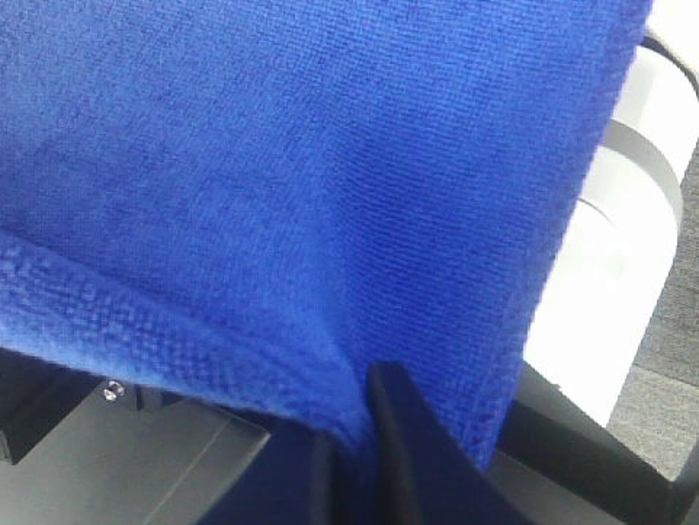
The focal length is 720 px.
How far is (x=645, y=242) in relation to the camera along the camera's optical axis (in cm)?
40.7

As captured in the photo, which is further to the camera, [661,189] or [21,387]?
[661,189]

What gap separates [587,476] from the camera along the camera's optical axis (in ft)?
0.934

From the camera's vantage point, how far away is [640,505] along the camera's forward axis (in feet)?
0.877

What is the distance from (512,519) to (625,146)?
37.6 centimetres

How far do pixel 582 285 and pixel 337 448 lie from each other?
369 millimetres

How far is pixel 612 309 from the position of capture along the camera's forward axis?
0.434 meters

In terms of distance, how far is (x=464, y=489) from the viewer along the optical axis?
0.082 metres

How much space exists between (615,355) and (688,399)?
2.833 feet

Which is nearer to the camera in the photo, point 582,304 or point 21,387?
point 21,387

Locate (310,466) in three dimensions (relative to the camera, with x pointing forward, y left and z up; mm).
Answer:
(87, 5, -24)

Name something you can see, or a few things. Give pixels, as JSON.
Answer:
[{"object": "towel", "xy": [249, 125]}]

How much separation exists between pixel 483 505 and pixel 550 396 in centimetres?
24.9

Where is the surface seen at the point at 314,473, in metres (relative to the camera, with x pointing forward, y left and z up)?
(0.085, 0.004, -0.024)

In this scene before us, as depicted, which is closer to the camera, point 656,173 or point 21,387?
point 21,387

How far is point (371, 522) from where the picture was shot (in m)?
0.099

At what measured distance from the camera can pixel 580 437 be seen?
11.79 inches

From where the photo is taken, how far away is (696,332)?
113.5 cm
